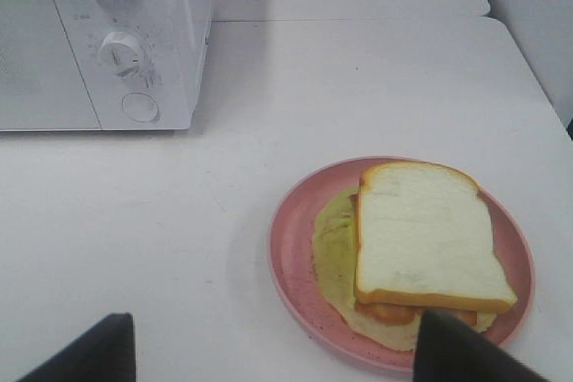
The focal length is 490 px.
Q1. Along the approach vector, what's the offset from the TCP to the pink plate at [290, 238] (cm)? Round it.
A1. 30 centimeters.

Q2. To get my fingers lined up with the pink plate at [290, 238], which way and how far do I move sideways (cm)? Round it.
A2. Right by 2 centimeters.

